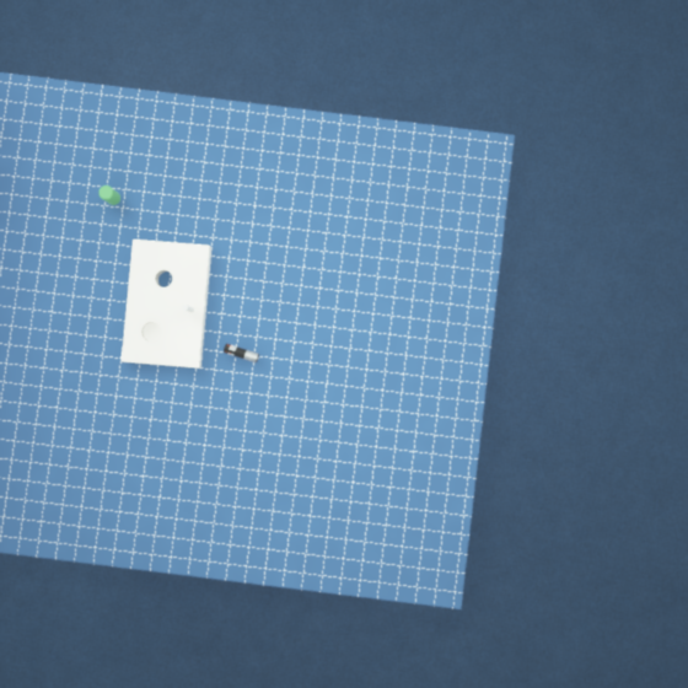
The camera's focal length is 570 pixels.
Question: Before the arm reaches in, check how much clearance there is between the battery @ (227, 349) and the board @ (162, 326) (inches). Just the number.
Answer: 1.3

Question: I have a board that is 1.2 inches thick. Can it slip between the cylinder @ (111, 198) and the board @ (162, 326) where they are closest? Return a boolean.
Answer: true

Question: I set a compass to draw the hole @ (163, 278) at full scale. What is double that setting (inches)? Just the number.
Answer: 1.0

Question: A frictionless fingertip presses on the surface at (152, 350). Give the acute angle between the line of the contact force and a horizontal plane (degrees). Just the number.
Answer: 90

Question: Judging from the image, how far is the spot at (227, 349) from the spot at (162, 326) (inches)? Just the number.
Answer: 3.9

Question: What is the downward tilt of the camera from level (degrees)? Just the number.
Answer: 88

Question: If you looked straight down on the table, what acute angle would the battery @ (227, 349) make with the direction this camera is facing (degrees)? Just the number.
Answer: 77

